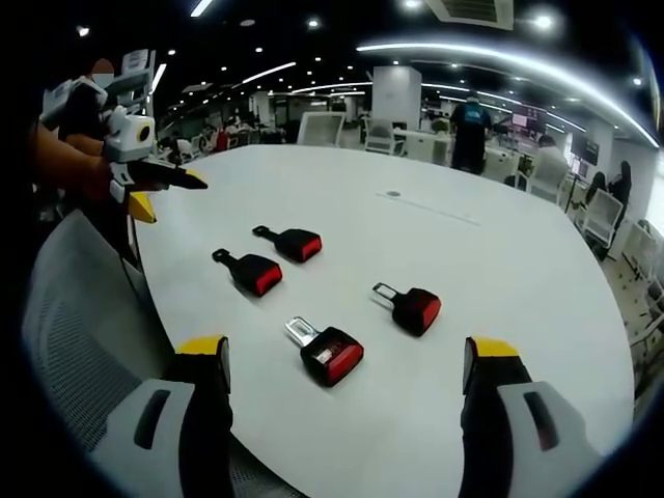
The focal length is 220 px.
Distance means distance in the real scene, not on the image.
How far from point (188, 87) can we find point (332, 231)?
22.798ft

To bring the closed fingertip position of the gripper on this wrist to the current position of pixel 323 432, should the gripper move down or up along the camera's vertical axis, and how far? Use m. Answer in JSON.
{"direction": "down", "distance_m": 0.102}

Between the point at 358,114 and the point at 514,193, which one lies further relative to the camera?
the point at 358,114

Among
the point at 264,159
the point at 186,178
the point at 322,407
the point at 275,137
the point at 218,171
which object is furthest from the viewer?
the point at 275,137

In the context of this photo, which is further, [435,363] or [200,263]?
[200,263]

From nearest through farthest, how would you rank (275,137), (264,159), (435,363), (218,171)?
(435,363), (218,171), (264,159), (275,137)

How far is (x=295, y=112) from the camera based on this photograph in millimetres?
5307

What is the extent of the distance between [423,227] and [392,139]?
8.724 feet

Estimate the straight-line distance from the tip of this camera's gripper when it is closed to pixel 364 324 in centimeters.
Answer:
12.5

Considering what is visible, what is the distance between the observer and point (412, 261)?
1.118 feet

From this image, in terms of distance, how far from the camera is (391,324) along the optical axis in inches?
9.52

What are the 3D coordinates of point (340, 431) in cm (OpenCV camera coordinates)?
(0.1, 16.2, 13.9)

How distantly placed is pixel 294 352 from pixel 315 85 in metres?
6.716

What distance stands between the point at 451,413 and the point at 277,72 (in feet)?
22.486

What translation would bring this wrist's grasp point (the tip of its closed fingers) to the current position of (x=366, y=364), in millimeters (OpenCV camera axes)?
(24, 61, 74)

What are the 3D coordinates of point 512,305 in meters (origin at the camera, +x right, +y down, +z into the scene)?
(0.258, 0.091, 0.244)

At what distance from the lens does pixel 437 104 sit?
4.428 m

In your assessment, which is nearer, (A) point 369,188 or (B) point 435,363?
(B) point 435,363

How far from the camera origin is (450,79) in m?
3.873

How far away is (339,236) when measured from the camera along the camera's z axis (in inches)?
16.16

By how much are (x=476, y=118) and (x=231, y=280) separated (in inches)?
112.30

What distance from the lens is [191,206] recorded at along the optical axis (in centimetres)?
57.1

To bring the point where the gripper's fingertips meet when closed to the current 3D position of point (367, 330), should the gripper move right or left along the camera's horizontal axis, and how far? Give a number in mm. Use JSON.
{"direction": "right", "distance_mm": 28}

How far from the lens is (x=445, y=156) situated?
255.1cm

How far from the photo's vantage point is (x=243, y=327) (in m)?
0.235

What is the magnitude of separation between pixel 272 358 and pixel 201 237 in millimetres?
343

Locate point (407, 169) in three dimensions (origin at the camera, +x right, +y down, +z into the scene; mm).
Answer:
(285, -315, 857)
